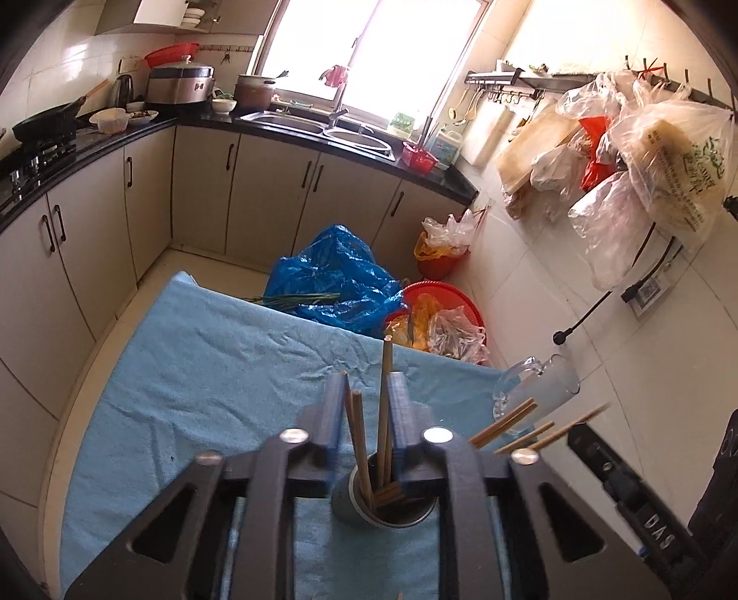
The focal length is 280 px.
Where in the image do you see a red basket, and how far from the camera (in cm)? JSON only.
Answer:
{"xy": [466, 303], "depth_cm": 86.7}

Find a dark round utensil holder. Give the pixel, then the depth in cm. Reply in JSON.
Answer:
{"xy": [347, 506], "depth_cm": 23.1}

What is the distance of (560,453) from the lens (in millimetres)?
470

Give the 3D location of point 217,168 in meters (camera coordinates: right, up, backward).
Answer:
(-0.686, 0.638, -1.056)

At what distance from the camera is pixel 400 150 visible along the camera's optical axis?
1.329 meters

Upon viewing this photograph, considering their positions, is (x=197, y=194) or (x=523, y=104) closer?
(x=523, y=104)

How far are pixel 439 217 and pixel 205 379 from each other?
1.203 metres

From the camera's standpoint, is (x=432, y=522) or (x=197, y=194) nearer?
(x=432, y=522)

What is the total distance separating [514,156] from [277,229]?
3.551 feet

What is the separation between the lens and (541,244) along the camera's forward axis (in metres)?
0.720

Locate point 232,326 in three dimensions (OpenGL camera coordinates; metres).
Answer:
(-0.197, -0.026, -0.381)

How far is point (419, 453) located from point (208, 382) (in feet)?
1.056

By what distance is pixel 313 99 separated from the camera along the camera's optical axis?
1358 mm

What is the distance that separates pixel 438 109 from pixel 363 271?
128.3 cm

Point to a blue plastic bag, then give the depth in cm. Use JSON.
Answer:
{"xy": [332, 277], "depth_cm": 75.5}

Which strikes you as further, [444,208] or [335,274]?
[444,208]

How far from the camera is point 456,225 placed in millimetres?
1012

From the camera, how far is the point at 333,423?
0.282 feet

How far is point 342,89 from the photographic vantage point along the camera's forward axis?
1.160m

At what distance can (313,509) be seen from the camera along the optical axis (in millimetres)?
254
